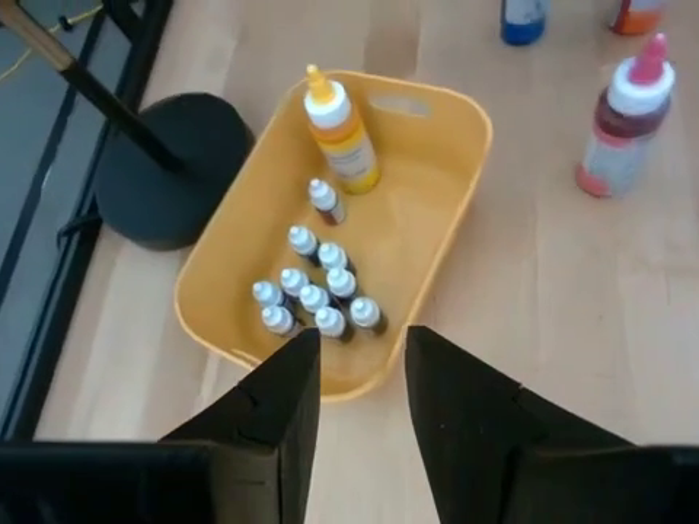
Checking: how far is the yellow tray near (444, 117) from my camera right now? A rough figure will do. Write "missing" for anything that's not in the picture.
The camera is 31 cm from the yellow tray near (444, 117).
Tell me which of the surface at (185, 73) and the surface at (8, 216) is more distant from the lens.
The surface at (8, 216) is further away.
